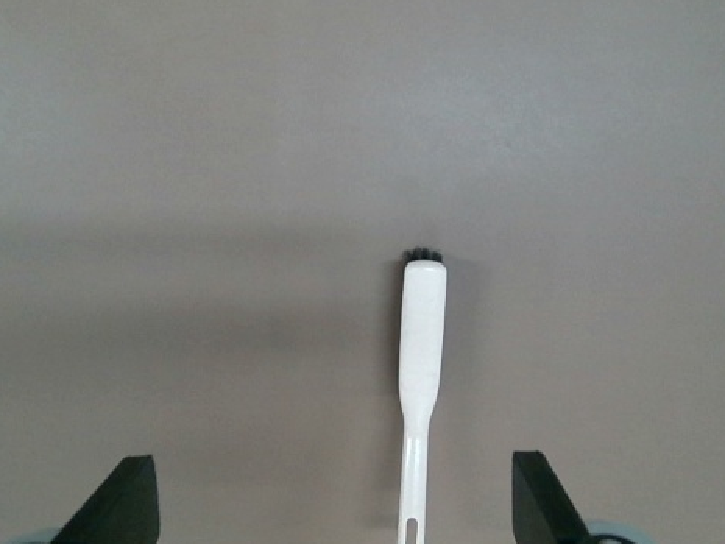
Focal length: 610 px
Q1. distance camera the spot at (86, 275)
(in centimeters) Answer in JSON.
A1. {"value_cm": 60.0}

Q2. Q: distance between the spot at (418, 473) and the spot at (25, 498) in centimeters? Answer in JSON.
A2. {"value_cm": 41.2}

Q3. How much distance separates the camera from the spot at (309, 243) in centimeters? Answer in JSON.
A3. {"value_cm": 58.7}

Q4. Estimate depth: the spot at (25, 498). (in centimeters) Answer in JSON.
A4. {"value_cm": 64.0}

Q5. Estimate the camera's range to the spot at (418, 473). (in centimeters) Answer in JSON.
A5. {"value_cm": 55.9}

